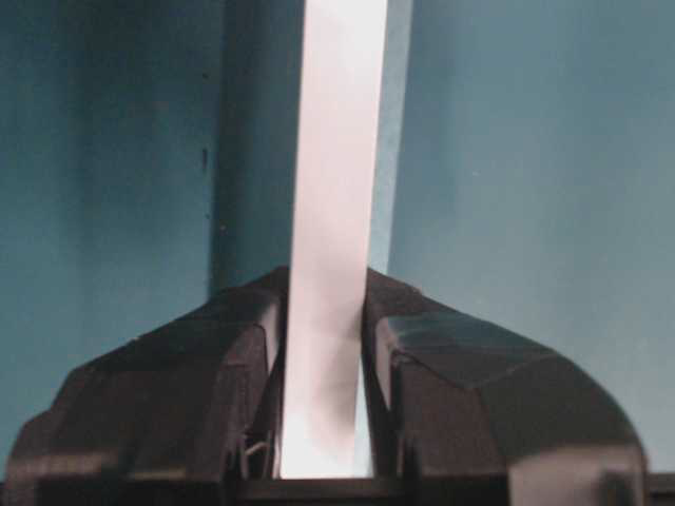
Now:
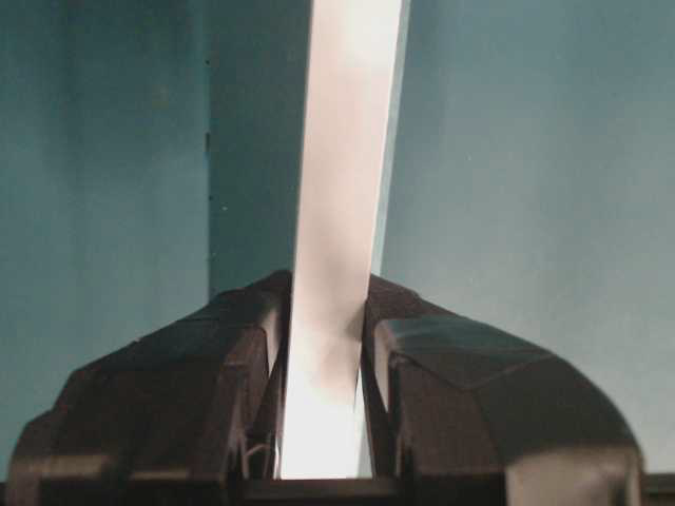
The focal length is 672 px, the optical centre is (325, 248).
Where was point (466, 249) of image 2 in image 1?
[474, 257]
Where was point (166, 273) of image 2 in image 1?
[167, 295]
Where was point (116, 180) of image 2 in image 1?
[115, 200]
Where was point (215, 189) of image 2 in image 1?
[216, 205]
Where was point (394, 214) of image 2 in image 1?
[399, 225]
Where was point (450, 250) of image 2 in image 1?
[458, 259]
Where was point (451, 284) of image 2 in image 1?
[461, 294]
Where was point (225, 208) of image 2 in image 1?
[226, 224]
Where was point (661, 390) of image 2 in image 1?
out of view
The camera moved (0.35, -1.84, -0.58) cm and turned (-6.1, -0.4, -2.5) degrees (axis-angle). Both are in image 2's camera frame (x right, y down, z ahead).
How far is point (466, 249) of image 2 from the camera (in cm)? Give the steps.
Same point in image 1: (474, 257)
Lens distortion: small
Corrected for the turn = (474, 257) rotated by (6.1, 0.4, 2.5) degrees = (481, 192)
Parallax in y = 192 - 249 = -57 px
Pixels from centre = 192 - 248 = -56 px
Depth = (focal length * move down - pixels from centre * move ahead) / parallax = (672 * (-1.84) - (-56) * (-0.58)) / (-57) = (-1236.48 - 32.48) / (-57) = -1268.96 / (-57) = 22.3 cm
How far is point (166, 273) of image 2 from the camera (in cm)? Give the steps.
Same point in image 1: (167, 295)
Lens distortion: small
Corrected for the turn = (167, 295) rotated by (6.1, 0.4, 2.5) degrees = (172, 217)
Parallax in y = 217 - 273 = -56 px
Pixels from centre = 217 - 248 = -31 px
Depth = (focal length * move down - pixels from centre * move ahead) / parallax = (672 * (-1.84) - (-31) * (-0.58)) / (-56) = (-1236.48 - 17.98) / (-56) = -1254.46 / (-56) = 22.4 cm
